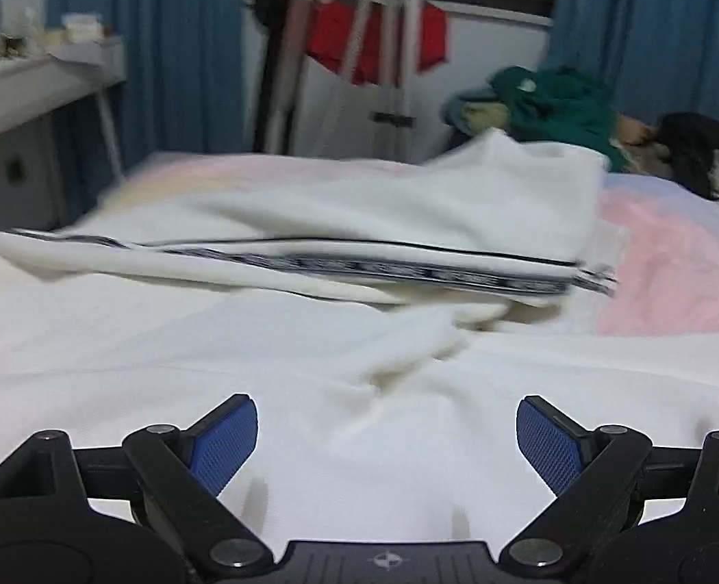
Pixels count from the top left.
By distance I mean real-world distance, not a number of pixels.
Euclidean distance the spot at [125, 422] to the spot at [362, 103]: 140.8 centimeters.
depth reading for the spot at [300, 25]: 106.5 centimeters.
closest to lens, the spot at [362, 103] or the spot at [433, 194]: The spot at [433, 194].
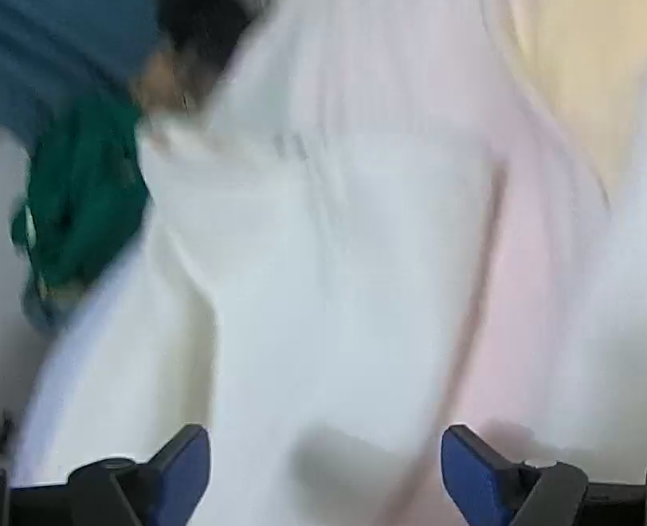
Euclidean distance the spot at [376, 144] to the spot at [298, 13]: 17.2 centimeters.
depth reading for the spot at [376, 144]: 24.9 centimeters.
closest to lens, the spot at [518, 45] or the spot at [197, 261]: The spot at [518, 45].
